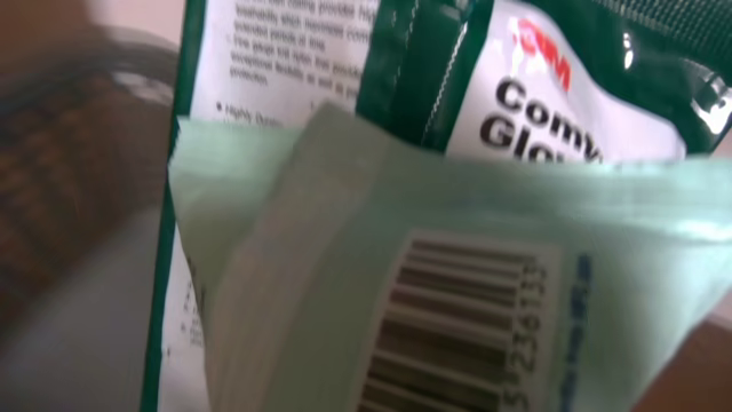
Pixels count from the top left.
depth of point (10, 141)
Approx. 12.3 in.
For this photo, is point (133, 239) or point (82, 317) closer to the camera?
Point (82, 317).
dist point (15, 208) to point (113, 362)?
Approx. 7.5 in.
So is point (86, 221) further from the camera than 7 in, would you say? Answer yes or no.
Yes.
